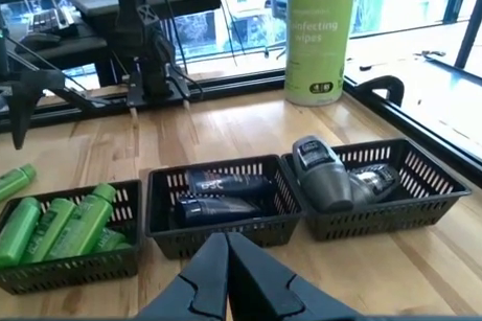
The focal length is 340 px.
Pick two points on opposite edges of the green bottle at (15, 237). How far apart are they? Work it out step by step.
Actual size ≈ 2.7 cm
Endpoints: (2, 230), (26, 243)
Size in pixels = sqrt((26 - 2)^2 + (243 - 230)^2) = 27 px
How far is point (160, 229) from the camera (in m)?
0.362
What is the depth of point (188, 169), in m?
0.396
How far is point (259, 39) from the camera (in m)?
3.273
